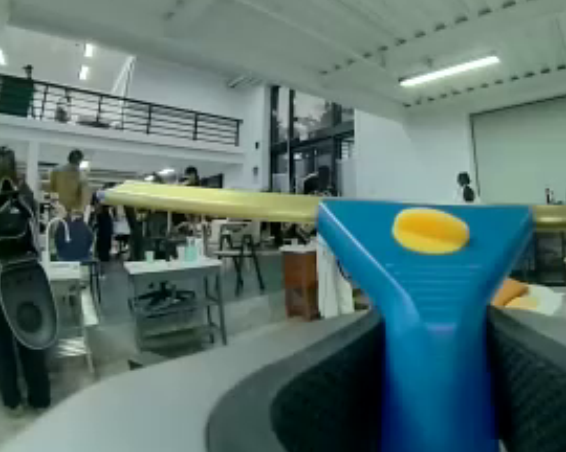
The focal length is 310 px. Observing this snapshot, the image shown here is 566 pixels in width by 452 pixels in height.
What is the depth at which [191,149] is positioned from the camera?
6.53m

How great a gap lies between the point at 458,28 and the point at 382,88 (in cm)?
190.5

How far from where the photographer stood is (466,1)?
1.88 m

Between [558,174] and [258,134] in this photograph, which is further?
[258,134]

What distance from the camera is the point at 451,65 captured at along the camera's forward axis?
253.8 cm

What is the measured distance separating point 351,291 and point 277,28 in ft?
9.18

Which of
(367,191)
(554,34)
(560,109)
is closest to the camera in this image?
(554,34)

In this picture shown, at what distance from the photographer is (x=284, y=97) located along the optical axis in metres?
6.40

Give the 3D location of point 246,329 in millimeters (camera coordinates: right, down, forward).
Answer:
(-399, 1039, 3420)

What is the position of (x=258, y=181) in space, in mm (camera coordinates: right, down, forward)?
(-491, -879, 6588)

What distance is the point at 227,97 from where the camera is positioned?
651.3 centimetres

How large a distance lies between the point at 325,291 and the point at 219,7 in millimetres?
2834

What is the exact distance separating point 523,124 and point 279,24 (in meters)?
3.60

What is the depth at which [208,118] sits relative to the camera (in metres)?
6.46

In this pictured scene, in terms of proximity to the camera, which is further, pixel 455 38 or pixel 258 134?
pixel 258 134

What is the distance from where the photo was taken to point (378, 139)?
17.922ft

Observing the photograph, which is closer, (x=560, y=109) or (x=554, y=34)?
(x=554, y=34)

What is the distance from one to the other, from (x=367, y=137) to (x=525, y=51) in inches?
133.42

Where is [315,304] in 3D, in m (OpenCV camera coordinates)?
(0.314, 0.839, 3.491)

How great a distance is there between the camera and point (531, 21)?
1.67m

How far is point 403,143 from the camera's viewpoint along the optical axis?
16.498 feet

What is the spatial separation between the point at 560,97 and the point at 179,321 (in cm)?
528.9

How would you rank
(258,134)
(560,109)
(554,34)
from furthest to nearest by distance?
(258,134) > (560,109) > (554,34)
